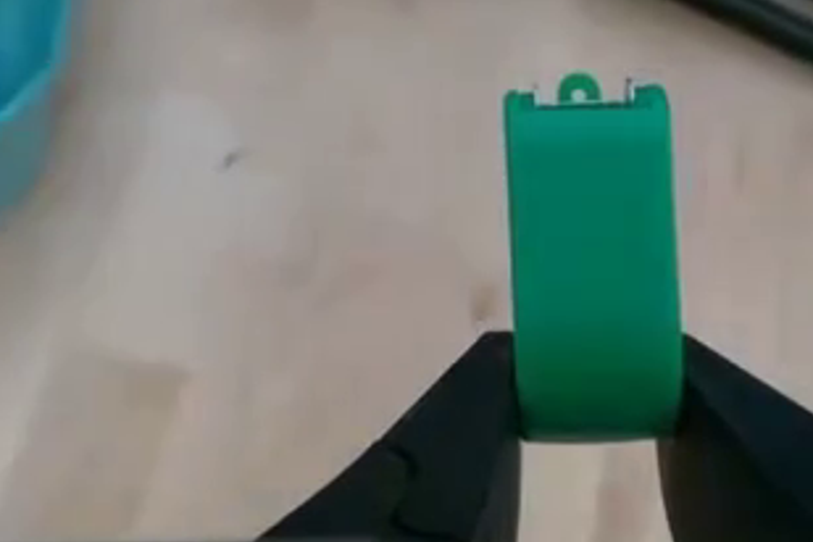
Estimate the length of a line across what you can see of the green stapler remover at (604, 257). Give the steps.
Actual size ≈ 1.7 cm
Endpoints: (512, 261), (677, 254)
Size in pixels = √((677 - 512)² + (261 - 254)²) = 165 px
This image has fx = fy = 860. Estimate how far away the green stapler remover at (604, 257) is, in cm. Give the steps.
Depth = focal length × actual size / size in pixels = 860 × 1.7 / 165 = 8.9 cm
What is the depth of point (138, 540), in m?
0.313
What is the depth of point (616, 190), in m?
0.089
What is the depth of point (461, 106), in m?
0.435
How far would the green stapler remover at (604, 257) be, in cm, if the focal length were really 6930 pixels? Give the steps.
Depth = focal length × actual size / size in pixels = 6930 × 1.7 / 165 = 71.4 cm
